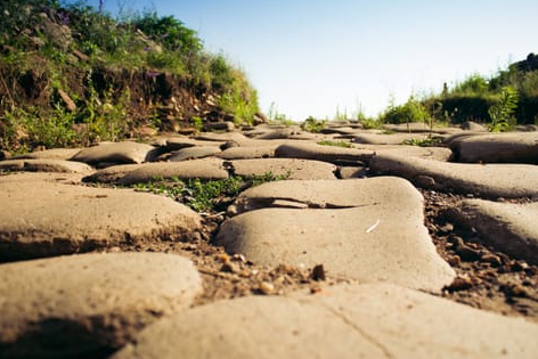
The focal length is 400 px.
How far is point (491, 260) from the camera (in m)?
1.28
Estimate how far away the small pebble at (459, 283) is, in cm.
112.0
